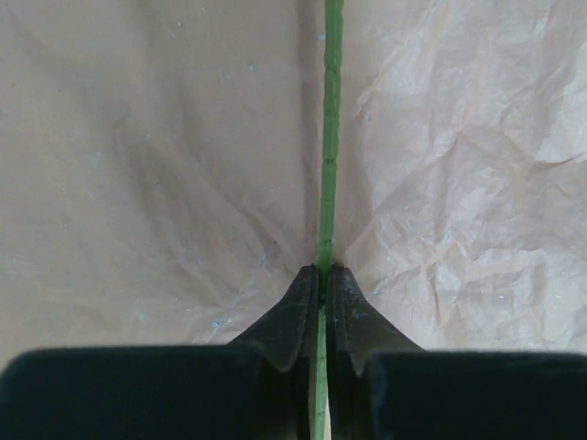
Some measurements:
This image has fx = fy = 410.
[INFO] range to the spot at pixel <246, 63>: 5.0 inches
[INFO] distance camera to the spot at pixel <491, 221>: 5.1 inches
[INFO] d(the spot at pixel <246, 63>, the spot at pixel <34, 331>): 5.0 inches
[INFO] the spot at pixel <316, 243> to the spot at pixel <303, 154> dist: 1.2 inches
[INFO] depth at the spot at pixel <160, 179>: 5.5 inches
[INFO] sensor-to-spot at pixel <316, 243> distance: 5.5 inches
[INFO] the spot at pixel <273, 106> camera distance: 5.1 inches
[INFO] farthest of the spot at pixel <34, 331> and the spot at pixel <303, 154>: the spot at pixel <34, 331>
